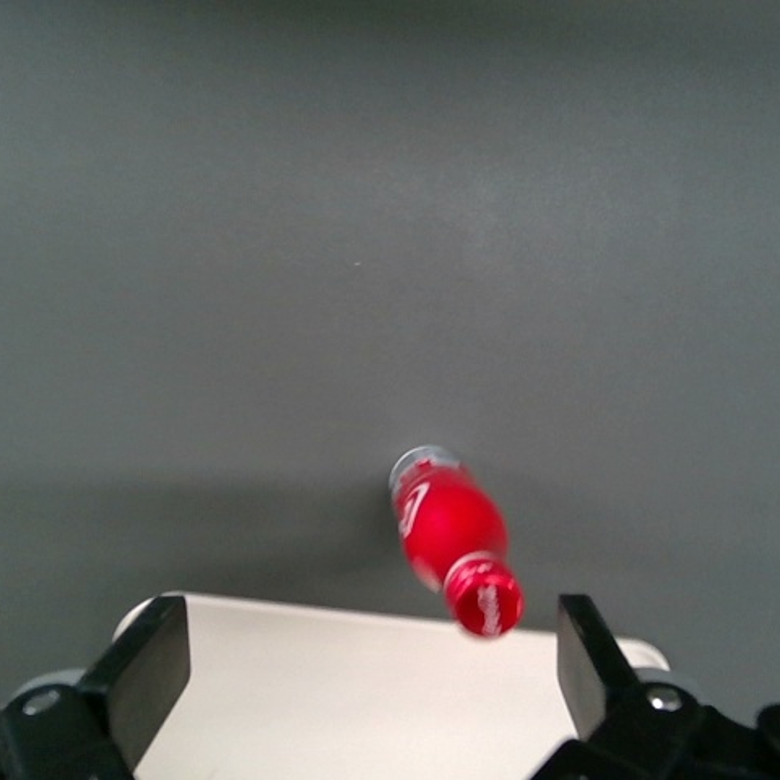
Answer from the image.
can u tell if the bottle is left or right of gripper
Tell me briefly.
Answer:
Relative to the end effector, the bottle falls on the right.
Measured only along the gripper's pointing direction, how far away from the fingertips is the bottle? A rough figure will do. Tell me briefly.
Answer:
To be level with the bottle, the gripper must still advance 5 inches.
